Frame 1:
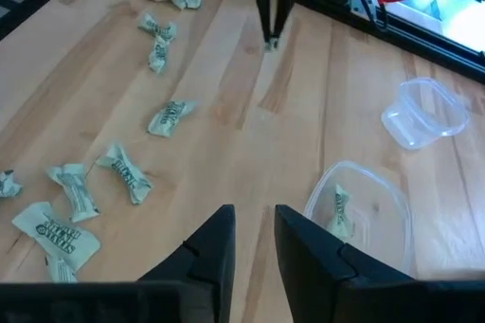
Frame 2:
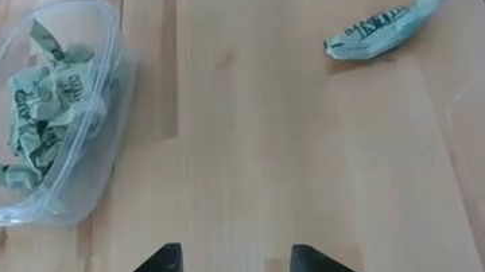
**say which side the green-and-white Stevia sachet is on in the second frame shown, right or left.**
right

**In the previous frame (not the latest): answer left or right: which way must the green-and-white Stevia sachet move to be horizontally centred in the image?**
right

